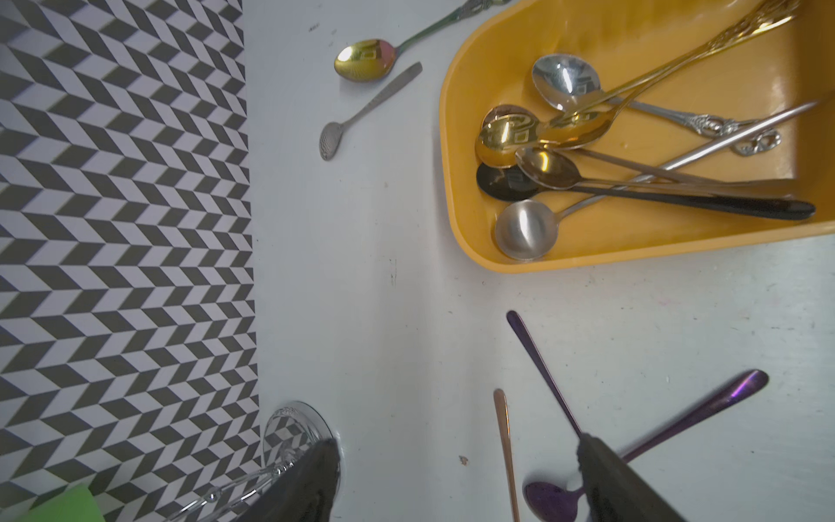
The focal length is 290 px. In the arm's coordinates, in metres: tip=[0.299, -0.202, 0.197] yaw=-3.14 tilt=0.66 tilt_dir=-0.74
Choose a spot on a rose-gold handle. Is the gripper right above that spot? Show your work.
Rose-gold handle: at (504, 434)
Spot straight below the gripper: (551, 333)
Error right in the image ≈ -0.043 m
Error up in the image ≈ -0.097 m
Image right, in the arm's axes = (cos(yaw), sin(yaw)) = (cos(-3.14), sin(-3.14)) = (-1.000, -0.002)
Image up, in the arm's axes = (-sin(yaw), cos(yaw)) = (0.002, -1.000)
Move = error right × image right + error up × image up = -0.043 × (-1.000, -0.002) + (-0.097) × (0.002, -1.000) = (0.043, 0.097) m
Target = tip + move = (0.299, -0.202) + (0.043, 0.097) = (0.342, -0.105) m
Distance to move = √(0.043² + 0.097²) = 0.106 m
Lined up (within 0.02 m)? 0.106 ≥ 0.02, so no
